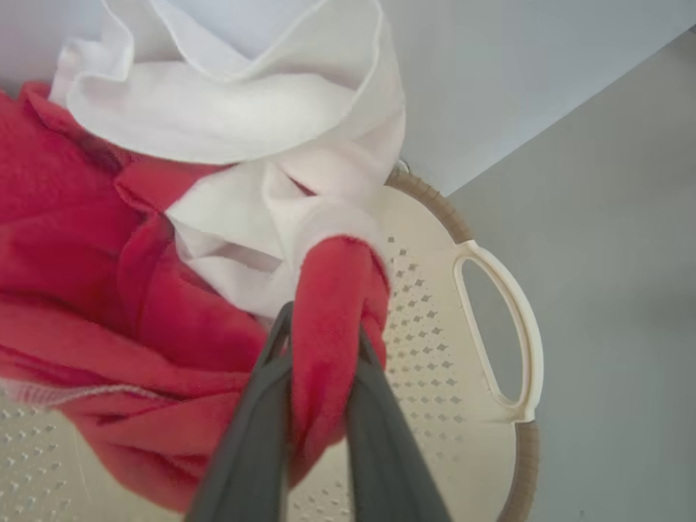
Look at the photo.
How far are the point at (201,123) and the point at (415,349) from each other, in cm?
My estimate is 21.4 centimetres.

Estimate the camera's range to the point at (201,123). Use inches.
6.5 inches, roughly.

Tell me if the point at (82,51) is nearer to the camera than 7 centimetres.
No.

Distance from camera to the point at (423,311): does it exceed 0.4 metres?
No.

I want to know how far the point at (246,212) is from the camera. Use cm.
I'd estimate 16.8 centimetres.

